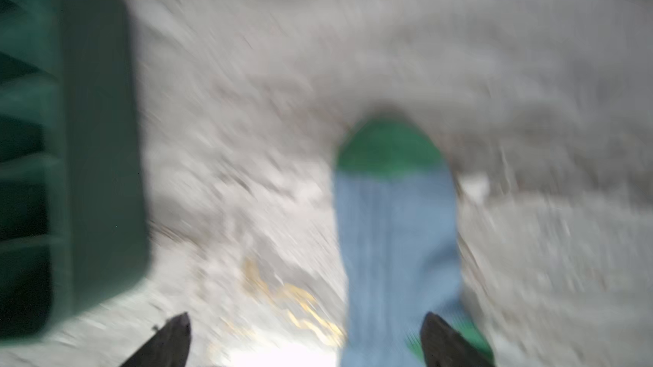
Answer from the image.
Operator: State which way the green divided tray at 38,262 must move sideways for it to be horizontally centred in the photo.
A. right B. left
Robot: A. right
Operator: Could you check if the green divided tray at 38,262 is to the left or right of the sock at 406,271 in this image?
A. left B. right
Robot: A. left
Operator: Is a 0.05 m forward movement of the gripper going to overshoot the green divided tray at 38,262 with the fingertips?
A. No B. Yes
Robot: A. No
